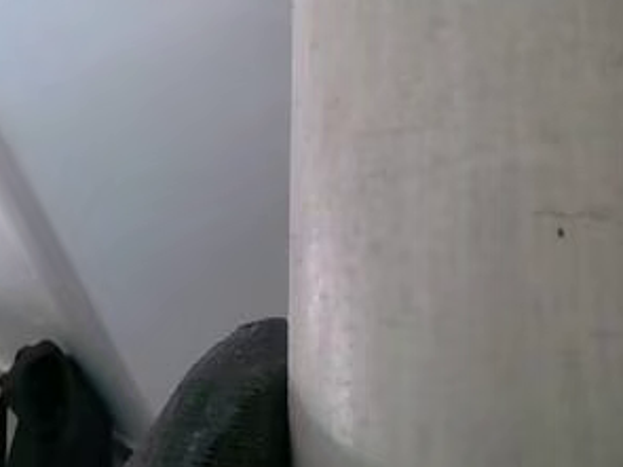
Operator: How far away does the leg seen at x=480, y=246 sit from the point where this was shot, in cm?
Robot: 6.5 cm, roughly.
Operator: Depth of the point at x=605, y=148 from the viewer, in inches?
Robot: That's 2.6 in.
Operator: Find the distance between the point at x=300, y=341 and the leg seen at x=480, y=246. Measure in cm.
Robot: Around 1.8 cm.
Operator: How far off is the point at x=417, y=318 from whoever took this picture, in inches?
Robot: I'd estimate 2.6 in.
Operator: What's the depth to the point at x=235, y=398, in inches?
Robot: It's about 2.8 in away.
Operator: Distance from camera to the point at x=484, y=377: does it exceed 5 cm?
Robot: yes
